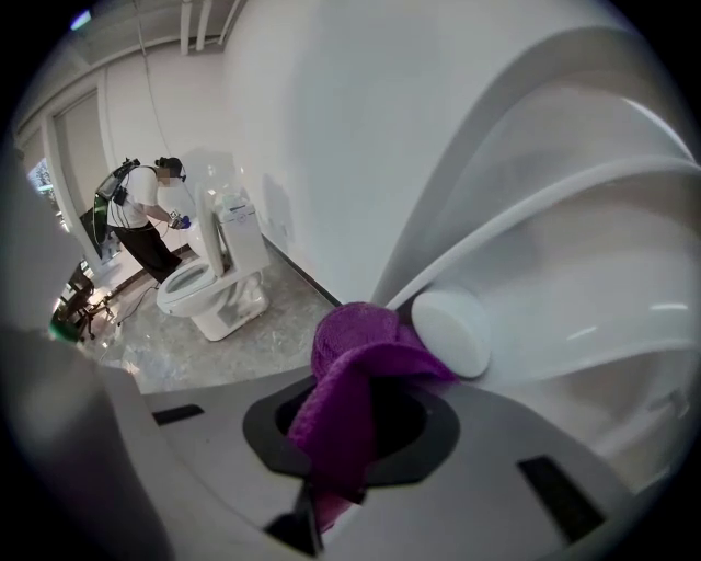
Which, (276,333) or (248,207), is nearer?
(248,207)

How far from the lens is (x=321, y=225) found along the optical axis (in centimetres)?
80.5

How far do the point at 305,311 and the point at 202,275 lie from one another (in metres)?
0.658

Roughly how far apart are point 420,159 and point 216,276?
0.975 m

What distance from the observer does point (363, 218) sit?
1.922 feet

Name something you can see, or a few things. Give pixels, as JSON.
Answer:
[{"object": "cloth", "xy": [354, 368]}, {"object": "seat", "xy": [592, 230]}, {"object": "round white bumper", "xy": [451, 330]}]

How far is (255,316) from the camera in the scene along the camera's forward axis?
1026mm

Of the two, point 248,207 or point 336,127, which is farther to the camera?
point 248,207

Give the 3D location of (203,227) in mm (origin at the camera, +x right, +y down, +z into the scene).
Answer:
(-659, -235, 561)

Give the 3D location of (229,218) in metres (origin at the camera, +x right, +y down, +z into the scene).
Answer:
(-0.548, -0.275, 0.607)

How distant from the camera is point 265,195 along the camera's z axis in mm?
1210

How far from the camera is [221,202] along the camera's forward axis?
60.2 cm

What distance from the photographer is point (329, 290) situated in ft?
3.569

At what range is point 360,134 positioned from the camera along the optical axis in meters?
0.414

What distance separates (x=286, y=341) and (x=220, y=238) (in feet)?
2.212

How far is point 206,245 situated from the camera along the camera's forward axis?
0.594m

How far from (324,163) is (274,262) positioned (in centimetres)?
117.0

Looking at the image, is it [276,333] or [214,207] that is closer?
[214,207]
